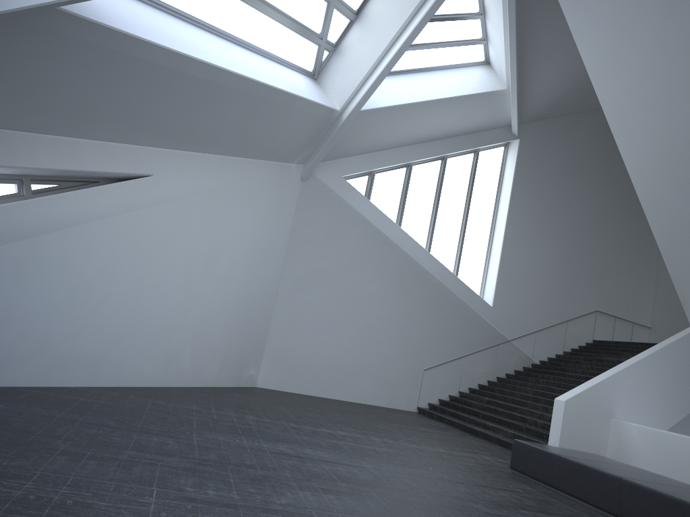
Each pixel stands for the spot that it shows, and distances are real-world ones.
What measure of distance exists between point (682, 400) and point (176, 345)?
1212cm

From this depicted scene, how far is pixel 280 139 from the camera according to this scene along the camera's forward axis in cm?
1366

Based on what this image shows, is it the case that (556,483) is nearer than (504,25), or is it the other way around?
(556,483)

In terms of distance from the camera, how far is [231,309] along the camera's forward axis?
44.2 ft

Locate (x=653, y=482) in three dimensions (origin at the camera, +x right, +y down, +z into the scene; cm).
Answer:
(363, 264, 703)

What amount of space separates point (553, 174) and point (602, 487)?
1590cm

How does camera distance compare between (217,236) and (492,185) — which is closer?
(217,236)

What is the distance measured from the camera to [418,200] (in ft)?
62.1

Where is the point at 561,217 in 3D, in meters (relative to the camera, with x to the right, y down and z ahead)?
(7.76, -1.46, 21.40)

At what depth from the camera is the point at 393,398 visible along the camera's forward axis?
17.5 m

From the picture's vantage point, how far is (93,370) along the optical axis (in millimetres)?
9464

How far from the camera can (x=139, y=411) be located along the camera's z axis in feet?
26.5

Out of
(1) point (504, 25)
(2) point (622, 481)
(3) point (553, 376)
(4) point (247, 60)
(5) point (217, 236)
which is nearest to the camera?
(2) point (622, 481)

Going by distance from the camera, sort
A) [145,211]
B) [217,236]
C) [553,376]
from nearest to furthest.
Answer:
1. [145,211]
2. [217,236]
3. [553,376]

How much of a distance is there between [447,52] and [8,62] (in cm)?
1224

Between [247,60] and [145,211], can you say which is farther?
[247,60]

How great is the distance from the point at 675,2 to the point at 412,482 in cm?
827

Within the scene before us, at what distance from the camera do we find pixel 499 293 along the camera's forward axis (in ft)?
64.8

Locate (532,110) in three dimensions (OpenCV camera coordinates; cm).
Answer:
(626, -493, 1992)

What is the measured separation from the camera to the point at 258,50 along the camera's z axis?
469 inches

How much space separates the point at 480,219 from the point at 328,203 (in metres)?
6.26

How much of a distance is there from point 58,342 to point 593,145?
20.0 m

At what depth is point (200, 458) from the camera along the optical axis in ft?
19.9
